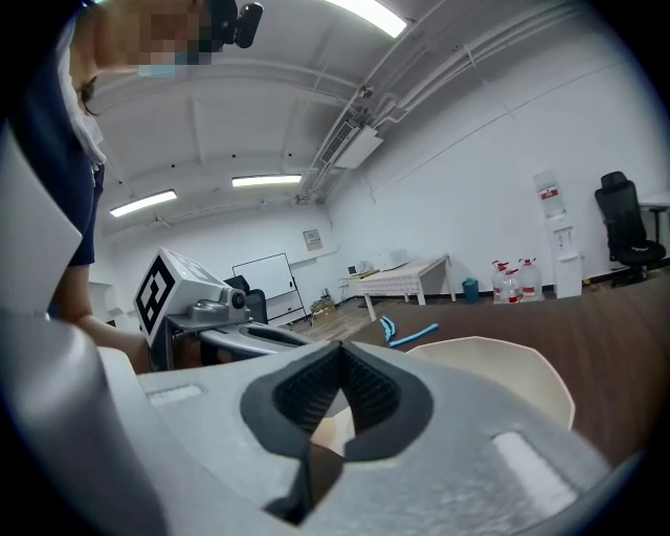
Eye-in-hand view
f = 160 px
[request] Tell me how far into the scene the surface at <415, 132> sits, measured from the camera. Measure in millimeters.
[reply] 2026 mm
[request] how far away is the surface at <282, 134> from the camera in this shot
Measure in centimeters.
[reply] 227.4 cm
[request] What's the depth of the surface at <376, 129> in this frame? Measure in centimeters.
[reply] 215.9 cm
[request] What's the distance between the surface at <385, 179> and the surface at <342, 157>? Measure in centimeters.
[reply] 91.4 cm
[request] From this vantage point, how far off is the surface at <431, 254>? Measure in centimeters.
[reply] 239.1 cm
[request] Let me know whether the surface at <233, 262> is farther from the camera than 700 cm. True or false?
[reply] false
